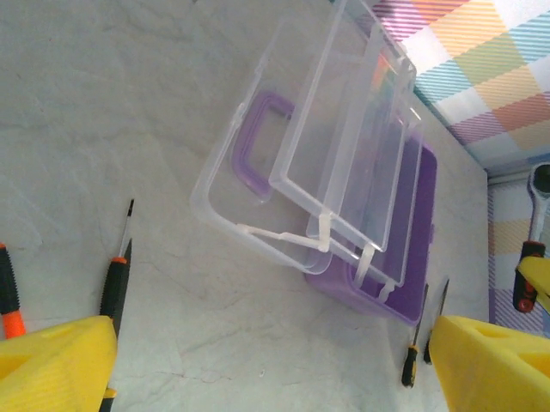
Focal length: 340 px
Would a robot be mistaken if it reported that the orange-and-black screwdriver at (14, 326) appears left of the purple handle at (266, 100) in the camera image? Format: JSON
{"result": "no"}
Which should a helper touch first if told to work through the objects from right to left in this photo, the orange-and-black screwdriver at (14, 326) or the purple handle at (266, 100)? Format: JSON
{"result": "the purple handle"}
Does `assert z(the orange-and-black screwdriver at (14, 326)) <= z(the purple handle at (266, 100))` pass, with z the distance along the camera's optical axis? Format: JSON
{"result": "yes"}
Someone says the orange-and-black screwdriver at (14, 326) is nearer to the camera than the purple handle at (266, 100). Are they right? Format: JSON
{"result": "yes"}
